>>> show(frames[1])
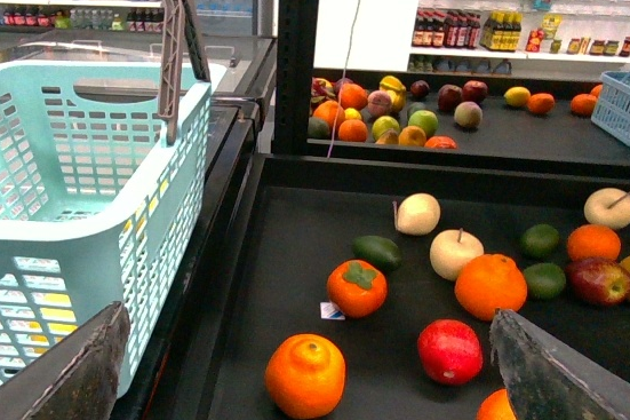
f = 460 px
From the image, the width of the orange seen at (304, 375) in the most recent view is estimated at 90 mm.
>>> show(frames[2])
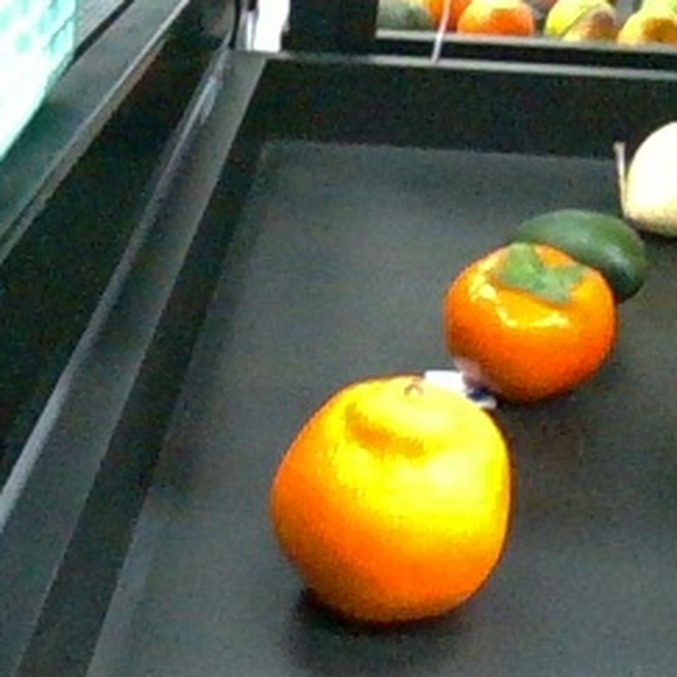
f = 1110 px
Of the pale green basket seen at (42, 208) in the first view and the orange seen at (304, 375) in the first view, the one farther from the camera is the pale green basket.
